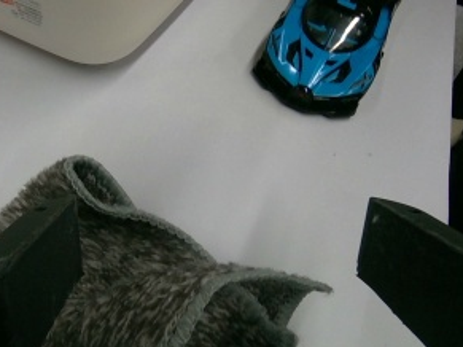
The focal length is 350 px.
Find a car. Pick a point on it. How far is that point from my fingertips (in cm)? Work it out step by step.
Where the fingertips would meet: at (218, 213), depth: about 11.4 cm
Car: at (317, 67), depth: about 19.8 cm
Ahead = object depth - fingertip depth = 19.8 - 11.4 = 8.4 cm
Right of the fingertips: about 6.4 cm
Down from the fingertips: about -7.9 cm
Straight-line distance = sqrt(ahead^2 + right^2 + down^2) = sqrt(8.4^2 + 6.4^2 + (-7.9)^2) = 13.2 cm
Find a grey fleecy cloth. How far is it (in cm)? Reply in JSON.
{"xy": [175, 317], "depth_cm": 9.9}
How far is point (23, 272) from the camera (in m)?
0.067
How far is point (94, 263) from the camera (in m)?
0.134
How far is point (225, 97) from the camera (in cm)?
20.6
